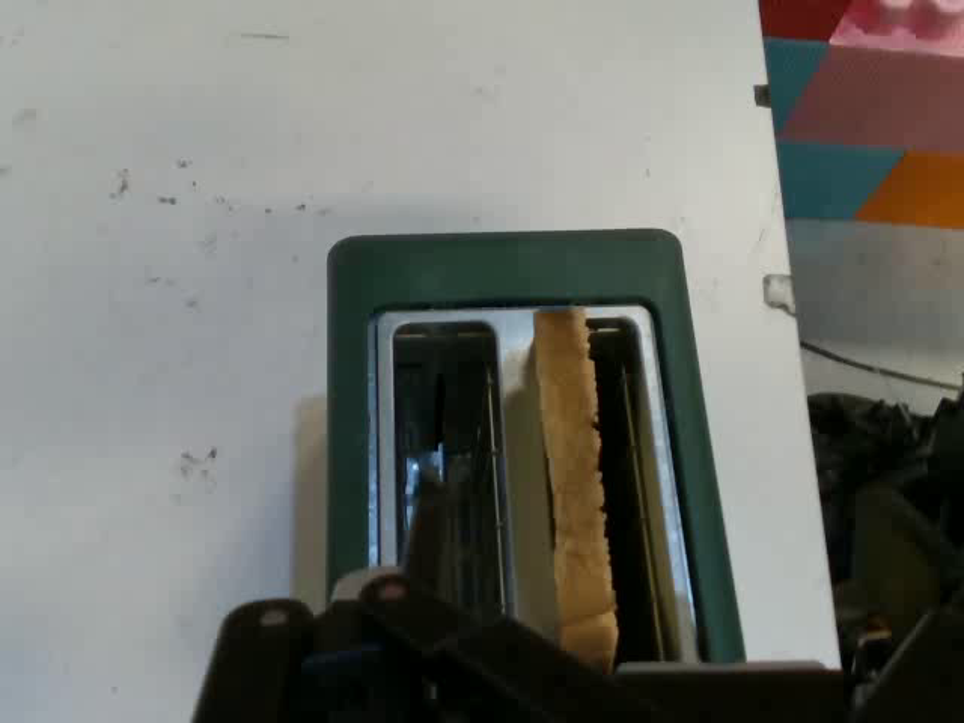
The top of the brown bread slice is 20.8 centimetres above the work surface.
